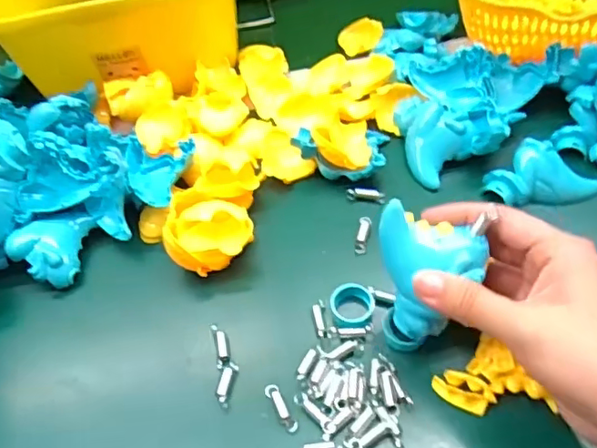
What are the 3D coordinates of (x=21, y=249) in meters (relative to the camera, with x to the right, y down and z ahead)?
(-0.178, 0.017, 0.360)

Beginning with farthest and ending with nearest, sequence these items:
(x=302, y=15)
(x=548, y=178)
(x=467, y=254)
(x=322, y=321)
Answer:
(x=302, y=15) > (x=548, y=178) > (x=322, y=321) > (x=467, y=254)

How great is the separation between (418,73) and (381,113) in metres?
0.04

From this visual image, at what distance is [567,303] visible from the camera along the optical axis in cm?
25.0

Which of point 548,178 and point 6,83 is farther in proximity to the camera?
point 6,83

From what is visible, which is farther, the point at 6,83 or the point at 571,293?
the point at 6,83

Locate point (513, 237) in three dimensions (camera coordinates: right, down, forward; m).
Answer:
(0.108, 0.007, 0.280)

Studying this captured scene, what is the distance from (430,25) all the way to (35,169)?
338 millimetres

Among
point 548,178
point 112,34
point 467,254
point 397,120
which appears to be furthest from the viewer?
point 112,34

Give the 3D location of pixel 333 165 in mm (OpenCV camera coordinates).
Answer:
(25, -42, 398)

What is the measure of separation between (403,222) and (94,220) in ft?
0.71

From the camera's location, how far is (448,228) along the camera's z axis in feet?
0.95

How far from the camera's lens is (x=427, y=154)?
40.5cm

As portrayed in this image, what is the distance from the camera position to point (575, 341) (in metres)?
0.24

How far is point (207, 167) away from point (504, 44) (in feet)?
0.84

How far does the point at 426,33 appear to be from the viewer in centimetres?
48.6

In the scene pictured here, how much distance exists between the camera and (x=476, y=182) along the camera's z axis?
0.40 m

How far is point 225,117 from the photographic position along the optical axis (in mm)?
450

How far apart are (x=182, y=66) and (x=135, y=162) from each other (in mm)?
129

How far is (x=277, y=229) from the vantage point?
40.3 cm

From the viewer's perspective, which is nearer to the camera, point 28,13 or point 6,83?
point 28,13

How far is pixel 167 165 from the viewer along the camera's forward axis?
415 millimetres

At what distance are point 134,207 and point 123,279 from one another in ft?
0.17
